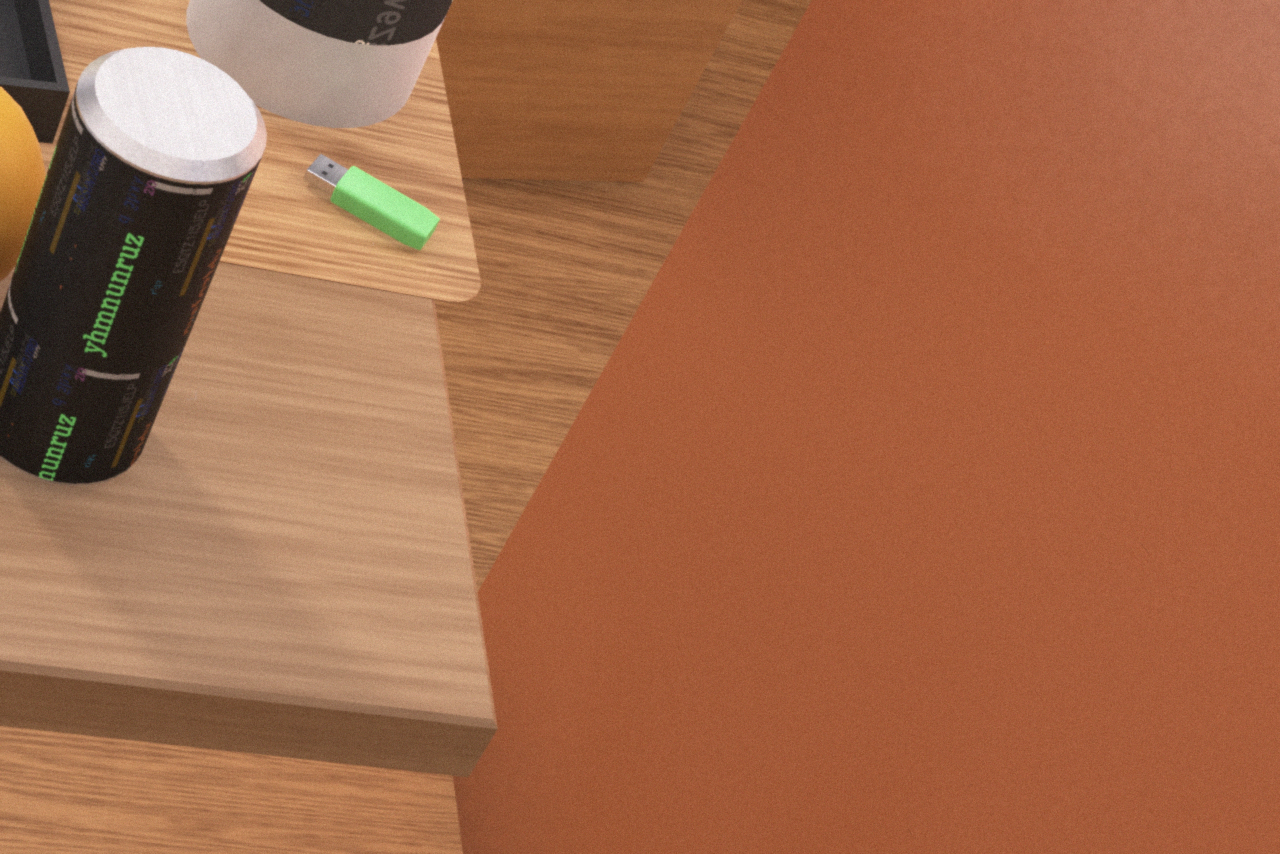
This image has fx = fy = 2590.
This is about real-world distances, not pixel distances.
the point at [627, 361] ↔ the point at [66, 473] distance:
87 centimeters.
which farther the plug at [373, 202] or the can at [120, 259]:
The plug.
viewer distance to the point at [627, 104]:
225 centimeters.
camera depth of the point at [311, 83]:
92 centimeters.
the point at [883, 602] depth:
127 centimeters.
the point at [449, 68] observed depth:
212 centimeters.
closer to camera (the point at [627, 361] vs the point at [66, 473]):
The point at [66, 473].
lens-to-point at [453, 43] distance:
210 centimeters.
